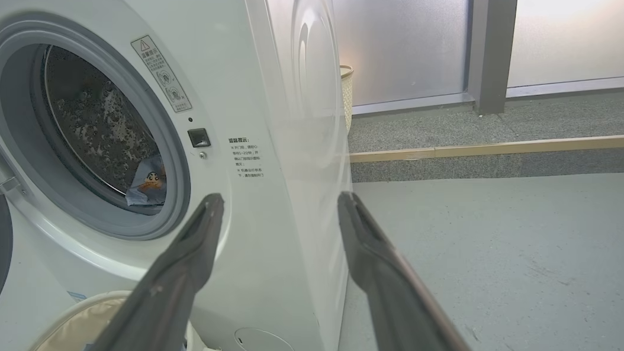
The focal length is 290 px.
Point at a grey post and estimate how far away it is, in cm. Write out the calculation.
Location: (488, 25)
Edges: (469, 29), (513, 31)
Span in pixels = sqrt((513 - 469)**2 + (31 - 29)**2) = 44 px
True span ~ 12.9 cm
Depth = focal length * true span / span in pixels = 290 * 12.9 / 44 = 85.0 cm
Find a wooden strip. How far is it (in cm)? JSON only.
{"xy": [495, 148], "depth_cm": 77.9}
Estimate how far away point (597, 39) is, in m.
0.84
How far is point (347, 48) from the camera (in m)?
1.08
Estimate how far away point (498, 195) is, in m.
0.76
